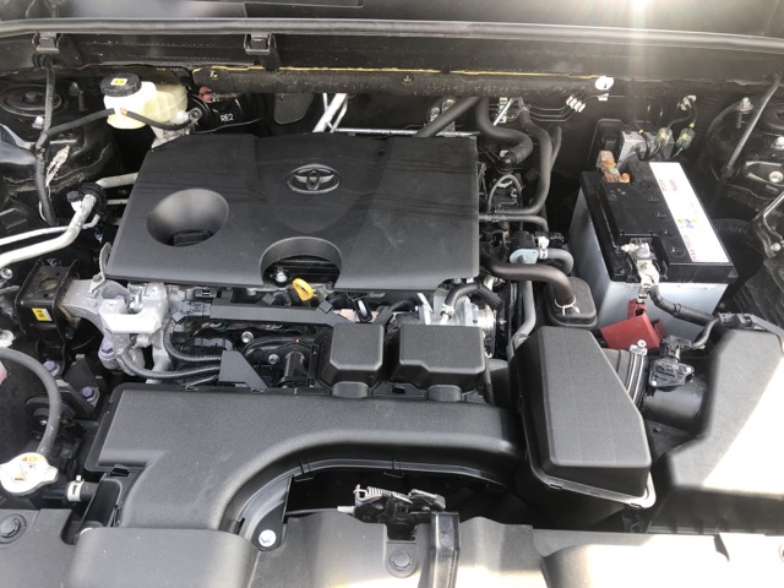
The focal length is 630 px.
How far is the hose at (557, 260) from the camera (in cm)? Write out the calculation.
Opposite edges: (546, 249), (573, 266)
Actual span ≈ 4.9 cm
Span in the image = √((573 - 546)² + (266 - 249)²) = 32 px
Distance = focal length × actual span / span in the image = 630 × 4.9 / 32 = 96.5 cm
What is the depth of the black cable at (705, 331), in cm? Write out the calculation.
Opposite edges: (718, 317), (694, 350)
Actual span ≈ 5.5 cm
Span in the image = √((718 - 694)² + (350 - 317)²) = 41 px
Distance = focal length × actual span / span in the image = 630 × 5.5 / 41 = 84.5 cm
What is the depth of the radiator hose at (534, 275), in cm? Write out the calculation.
Opposite edges: (481, 254), (575, 299)
Actual span ≈ 15.3 cm
Span in the image = √((575 - 481)² + (299 - 254)²) = 104 px
Distance = focal length × actual span / span in the image = 630 × 15.3 / 104 = 92.7 cm
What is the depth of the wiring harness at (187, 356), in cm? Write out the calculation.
Opposite edges: (165, 324), (219, 363)
Actual span ≈ 9.3 cm
Span in the image = √((219 - 165)² + (363 - 324)²) = 67 px
Distance = focal length × actual span / span in the image = 630 × 9.3 / 67 = 87.4 cm
